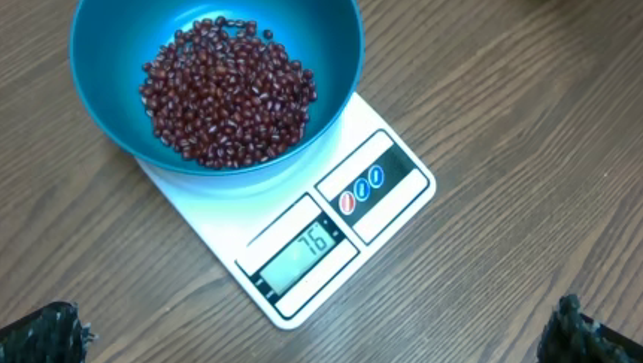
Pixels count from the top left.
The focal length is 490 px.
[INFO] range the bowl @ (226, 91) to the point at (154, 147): 59 mm.
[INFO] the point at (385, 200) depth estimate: 345 mm.
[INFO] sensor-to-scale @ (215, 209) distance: 326 mm.
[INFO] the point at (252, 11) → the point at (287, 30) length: 29 mm.
